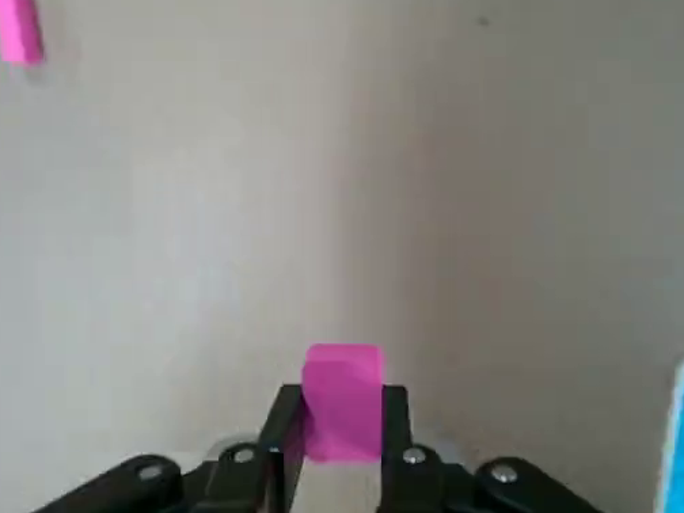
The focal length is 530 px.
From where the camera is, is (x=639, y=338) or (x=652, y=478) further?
(x=652, y=478)

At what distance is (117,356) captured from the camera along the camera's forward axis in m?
0.31

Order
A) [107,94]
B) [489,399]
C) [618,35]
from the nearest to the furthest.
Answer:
[618,35] → [107,94] → [489,399]

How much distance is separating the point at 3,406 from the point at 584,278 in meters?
0.35

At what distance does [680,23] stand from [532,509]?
0.840 ft

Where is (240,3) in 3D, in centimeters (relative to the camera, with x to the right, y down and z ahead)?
(-5.0, -12.5, 25.8)

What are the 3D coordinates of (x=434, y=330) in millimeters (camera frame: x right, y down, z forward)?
(52, 41, 293)

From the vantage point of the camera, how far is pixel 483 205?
0.27m

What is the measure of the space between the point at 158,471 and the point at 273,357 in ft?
0.65

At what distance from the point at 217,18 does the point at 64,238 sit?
14.6 cm

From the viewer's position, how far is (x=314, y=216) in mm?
283

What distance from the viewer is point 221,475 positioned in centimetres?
10.4

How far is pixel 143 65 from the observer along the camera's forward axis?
10.64 inches

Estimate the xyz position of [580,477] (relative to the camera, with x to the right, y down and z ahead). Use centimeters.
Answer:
(14.3, 13.2, 30.9)

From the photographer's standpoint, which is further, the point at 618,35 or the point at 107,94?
the point at 107,94

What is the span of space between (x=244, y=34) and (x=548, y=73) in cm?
15.3

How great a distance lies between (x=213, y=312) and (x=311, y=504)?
0.441ft

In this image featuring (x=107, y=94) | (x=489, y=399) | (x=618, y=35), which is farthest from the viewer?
(x=489, y=399)

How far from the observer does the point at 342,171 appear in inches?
10.84

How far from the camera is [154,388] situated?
317mm

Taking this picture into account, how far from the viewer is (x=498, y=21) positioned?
0.25 metres

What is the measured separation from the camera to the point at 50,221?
11.64 inches
